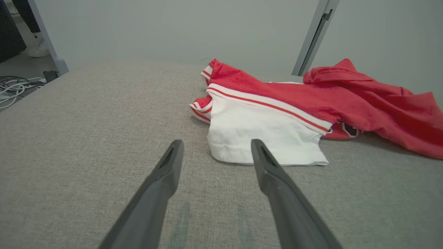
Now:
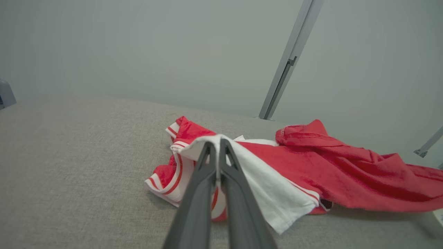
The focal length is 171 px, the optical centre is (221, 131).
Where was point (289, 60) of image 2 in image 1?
[324, 14]
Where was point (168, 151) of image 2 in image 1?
[203, 93]
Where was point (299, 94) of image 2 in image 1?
[335, 52]
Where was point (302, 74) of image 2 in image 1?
[338, 29]
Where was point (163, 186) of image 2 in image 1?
[202, 107]
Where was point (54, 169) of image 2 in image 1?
[119, 102]
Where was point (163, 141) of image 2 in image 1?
[199, 87]
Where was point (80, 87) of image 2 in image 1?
[122, 59]
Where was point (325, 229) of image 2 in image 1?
[347, 152]
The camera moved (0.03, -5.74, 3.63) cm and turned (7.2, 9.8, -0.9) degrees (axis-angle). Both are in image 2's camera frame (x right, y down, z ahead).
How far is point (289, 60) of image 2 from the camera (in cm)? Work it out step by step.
Same point in image 1: (324, 14)
Lens distortion: too large to triangulate
Estimated depth ≈ 63.4 cm
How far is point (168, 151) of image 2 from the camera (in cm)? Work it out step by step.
Same point in image 1: (203, 93)
Lens distortion: small
With the camera's turn undone = (203, 93) rotated by (-7.2, -9.8, 0.9) degrees = (174, 114)
Parallax in y = 114 - 151 = -37 px
Pixels from centre = 114 - 131 = -17 px
Depth = (focal length * move down - pixels from centre * move ahead) / parallax = (171 * (-5.74) - (-17) * 3.63) / (-37) = (-981.54 - (-61.71)) / (-37) = -919.83 / (-37) = 24.9 cm
